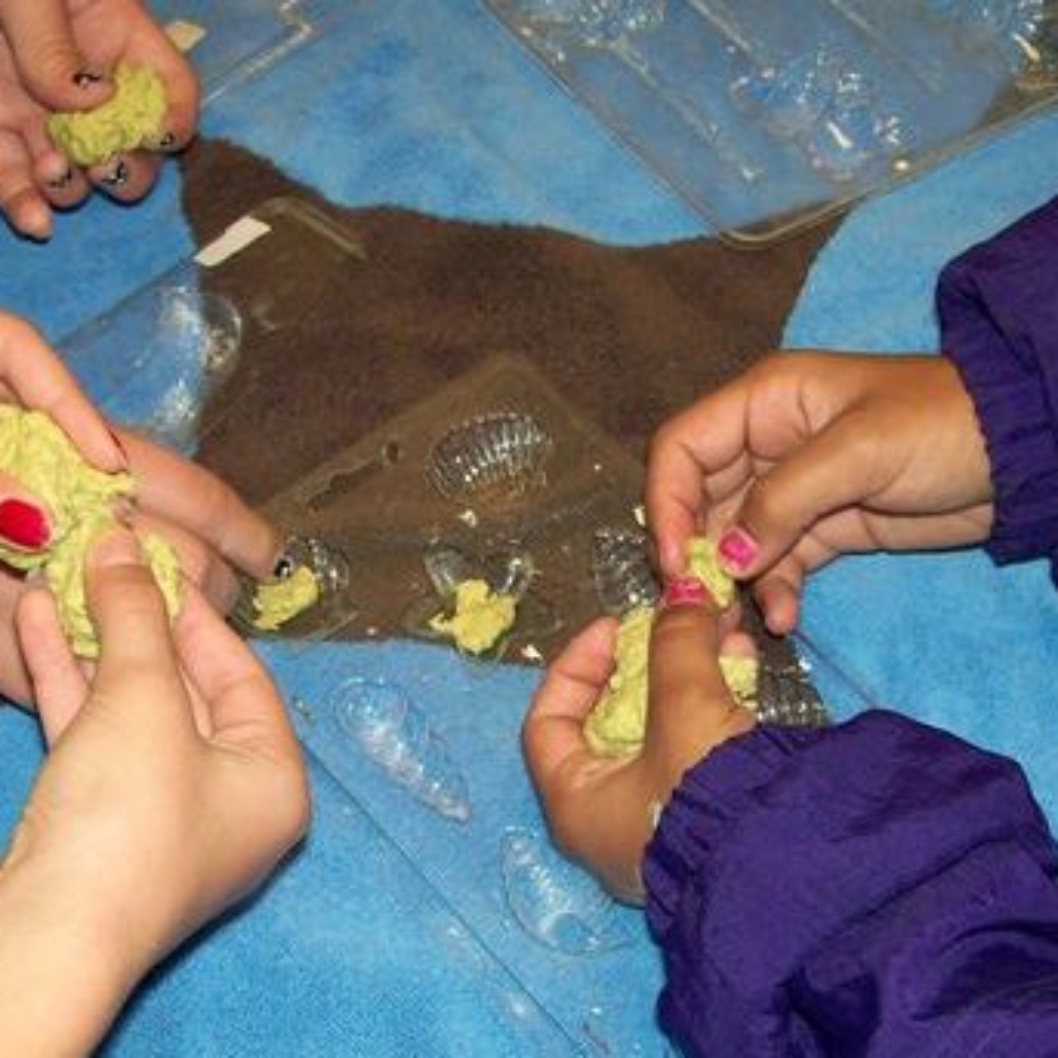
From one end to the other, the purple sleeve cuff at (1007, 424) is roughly 0.114 metres.
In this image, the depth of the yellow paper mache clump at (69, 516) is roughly 0.997 metres.
